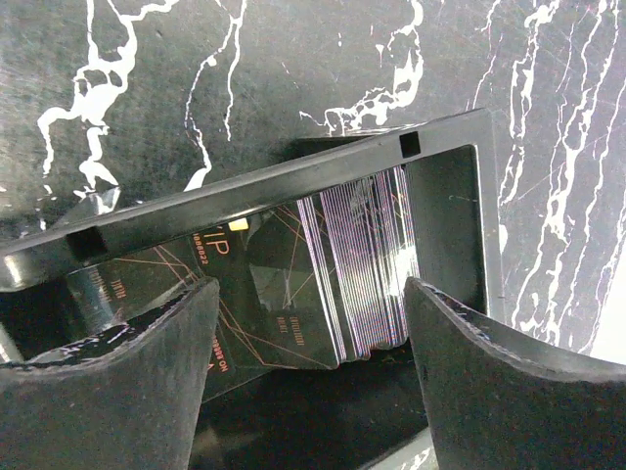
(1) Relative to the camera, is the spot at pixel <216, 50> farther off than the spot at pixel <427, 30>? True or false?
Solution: false
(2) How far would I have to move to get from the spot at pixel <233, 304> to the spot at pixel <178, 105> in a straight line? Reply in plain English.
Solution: The vector from the spot at pixel <233, 304> to the spot at pixel <178, 105> has a length of 9.1 centimeters.
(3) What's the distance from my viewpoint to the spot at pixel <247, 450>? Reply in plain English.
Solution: The spot at pixel <247, 450> appears at a camera distance of 16.3 centimeters.
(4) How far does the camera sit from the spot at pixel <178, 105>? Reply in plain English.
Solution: The spot at pixel <178, 105> lies at roughly 15.6 centimeters from the camera.
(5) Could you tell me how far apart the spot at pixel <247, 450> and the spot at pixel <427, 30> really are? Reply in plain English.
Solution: Measured in 3D, the distance from the spot at pixel <247, 450> to the spot at pixel <427, 30> is 22.0 centimeters.
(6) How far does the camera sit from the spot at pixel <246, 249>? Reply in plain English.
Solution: The estimated depth of the spot at pixel <246, 249> from the camera is 17.6 centimeters.
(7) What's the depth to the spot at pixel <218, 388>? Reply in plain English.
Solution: The camera sees the spot at pixel <218, 388> at a depth of 19.1 centimeters.
